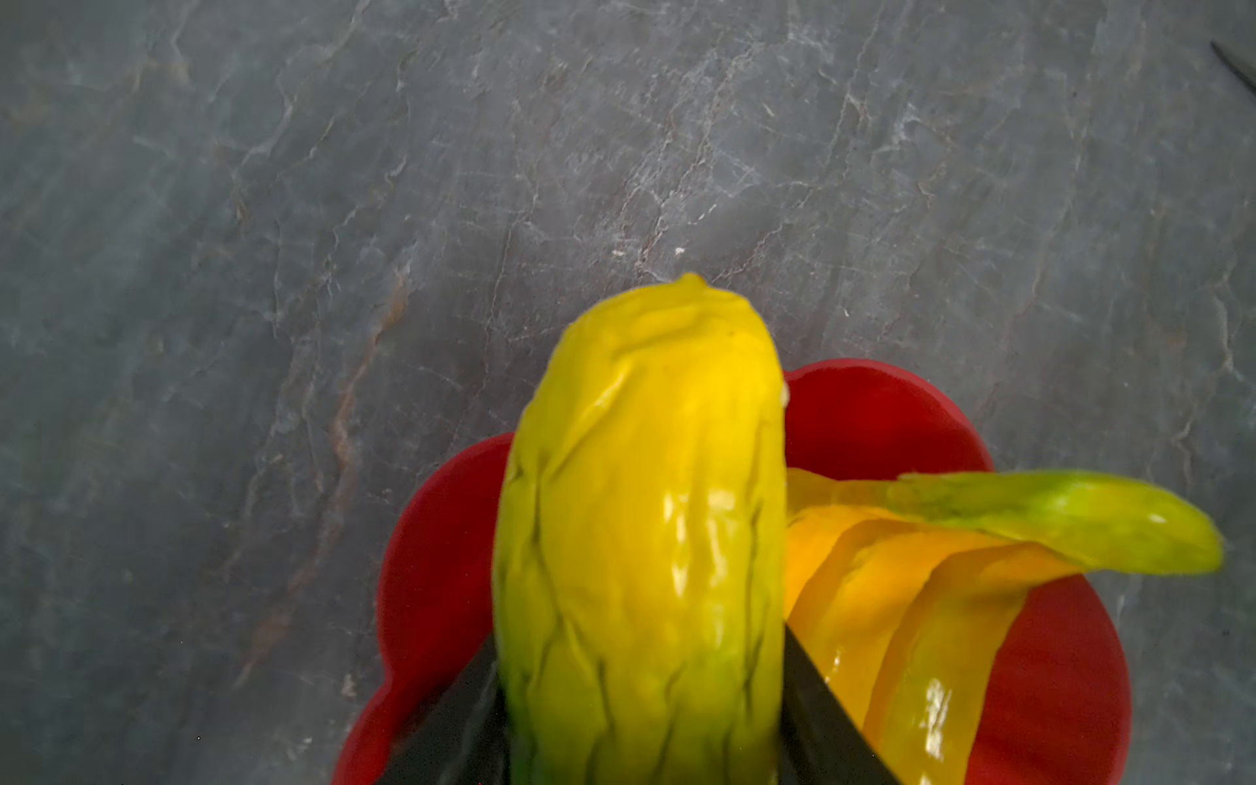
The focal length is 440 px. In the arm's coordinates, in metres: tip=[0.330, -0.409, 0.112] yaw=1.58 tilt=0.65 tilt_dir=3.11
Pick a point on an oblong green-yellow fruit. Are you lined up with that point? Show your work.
Oblong green-yellow fruit: pixel (646, 530)
Spot straight below the gripper: (629, 635)
Gap right in the picture ≈ 0.001 m
Gap up in the picture ≈ 0.024 m
Picture right, in the arm's axes = (cos(yaw), sin(yaw)) = (cos(1.58), sin(1.58)) = (-0.009, 1.000)
Picture up, in the arm's axes = (-sin(yaw), cos(yaw)) = (-1.000, -0.009)
Move = gap right × picture right + gap up × picture up = 0.001 × (-0.009, 1.000) + 0.024 × (-1.000, -0.009) = (-0.024, 0.001) m
Target = tip + move = (0.330, -0.409) + (-0.024, 0.001) = (0.306, -0.408) m
Distance to move = √((-0.024)² + 0.001²) = 0.024 m
Lined up (within 0.02 m)? 0.024 ≥ 0.02, so no
